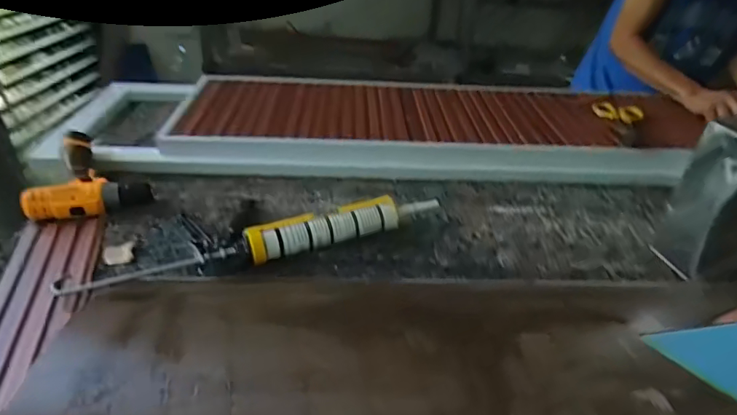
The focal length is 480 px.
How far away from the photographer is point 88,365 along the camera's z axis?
479mm

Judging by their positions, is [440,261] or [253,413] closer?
[253,413]

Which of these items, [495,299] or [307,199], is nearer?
[495,299]

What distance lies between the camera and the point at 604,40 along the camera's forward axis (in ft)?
5.05

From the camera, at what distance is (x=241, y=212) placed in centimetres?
83.2

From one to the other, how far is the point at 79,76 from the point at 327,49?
3.983ft

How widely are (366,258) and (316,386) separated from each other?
0.972 ft

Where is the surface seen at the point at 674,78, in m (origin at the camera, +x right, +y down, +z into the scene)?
(0.816, -0.343, 1.267)

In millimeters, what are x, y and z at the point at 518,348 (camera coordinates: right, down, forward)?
(162, 153, 516)

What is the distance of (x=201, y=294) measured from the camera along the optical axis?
0.60 m

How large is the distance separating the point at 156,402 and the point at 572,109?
3.673 feet

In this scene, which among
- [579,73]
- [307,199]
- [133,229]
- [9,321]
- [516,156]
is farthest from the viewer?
[579,73]

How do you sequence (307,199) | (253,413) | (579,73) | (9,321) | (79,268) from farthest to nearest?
(579,73) > (307,199) > (79,268) > (9,321) > (253,413)

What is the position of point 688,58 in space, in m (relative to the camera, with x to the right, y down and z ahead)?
(0.863, -0.401, 1.282)

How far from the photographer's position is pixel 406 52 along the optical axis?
2.33 metres

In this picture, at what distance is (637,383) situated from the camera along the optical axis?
500mm

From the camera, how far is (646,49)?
1.34 metres

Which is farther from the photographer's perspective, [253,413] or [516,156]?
[516,156]

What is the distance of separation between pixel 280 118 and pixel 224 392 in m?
0.70

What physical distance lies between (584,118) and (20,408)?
1181mm

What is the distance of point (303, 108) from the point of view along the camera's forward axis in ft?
3.62

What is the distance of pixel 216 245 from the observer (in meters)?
0.70

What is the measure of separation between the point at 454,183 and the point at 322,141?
10.86 inches
